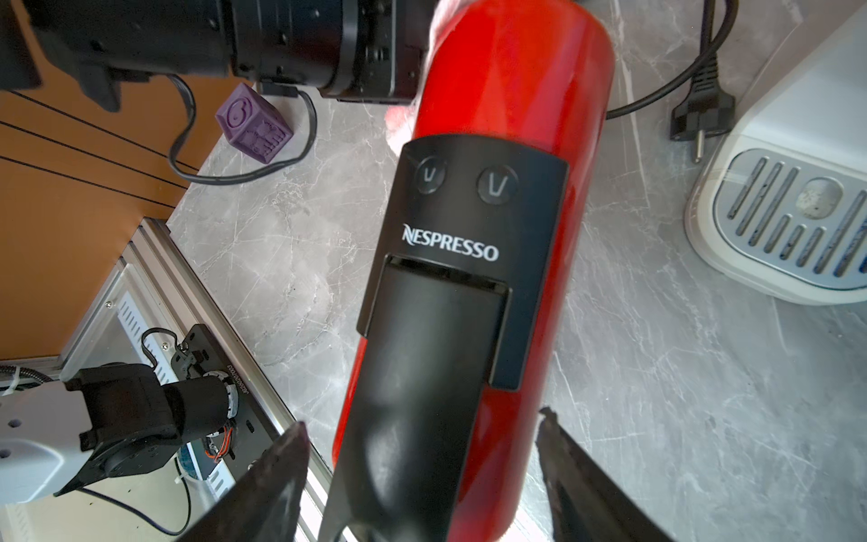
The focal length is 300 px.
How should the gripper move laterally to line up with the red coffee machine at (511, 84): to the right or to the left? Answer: right
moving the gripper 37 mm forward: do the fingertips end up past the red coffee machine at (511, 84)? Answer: no
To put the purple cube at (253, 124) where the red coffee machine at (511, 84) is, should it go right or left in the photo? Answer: right
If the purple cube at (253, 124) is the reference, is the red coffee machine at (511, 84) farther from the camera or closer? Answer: closer
